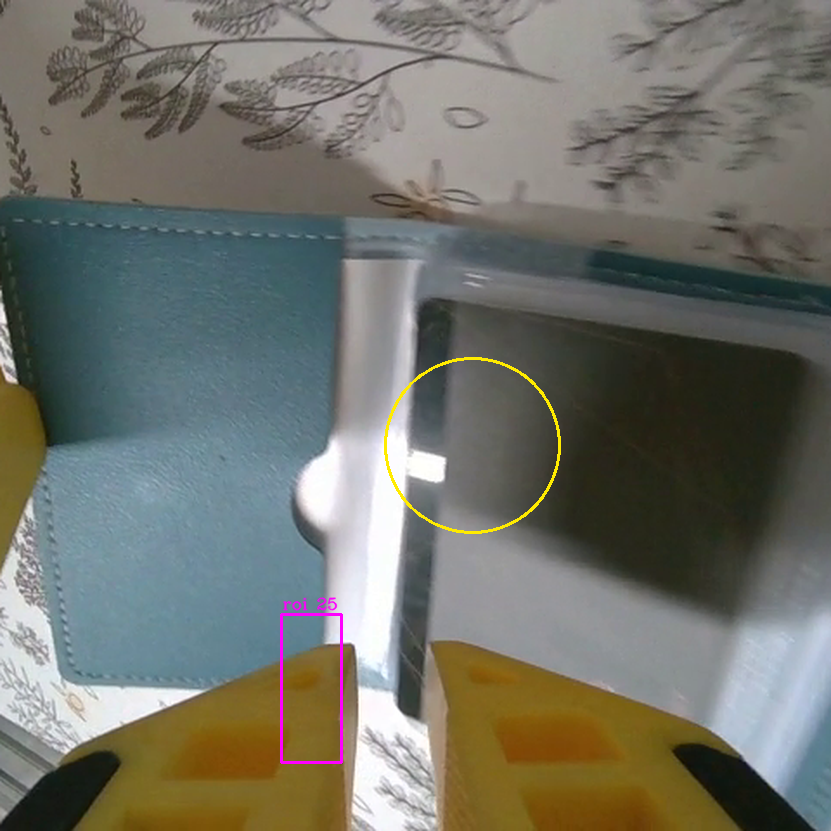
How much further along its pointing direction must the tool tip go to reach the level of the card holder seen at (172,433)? I'd say 0.044 meters.
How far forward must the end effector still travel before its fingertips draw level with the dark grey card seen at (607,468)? Something like 0.016 meters.
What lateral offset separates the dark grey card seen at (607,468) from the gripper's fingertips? About 0.031 meters right.
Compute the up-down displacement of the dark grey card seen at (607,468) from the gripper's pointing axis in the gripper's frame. Should be 0.023 meters up.
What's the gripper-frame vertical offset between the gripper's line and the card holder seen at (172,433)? Approximately 0.015 meters up.
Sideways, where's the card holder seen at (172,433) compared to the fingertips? About 0.041 meters left.
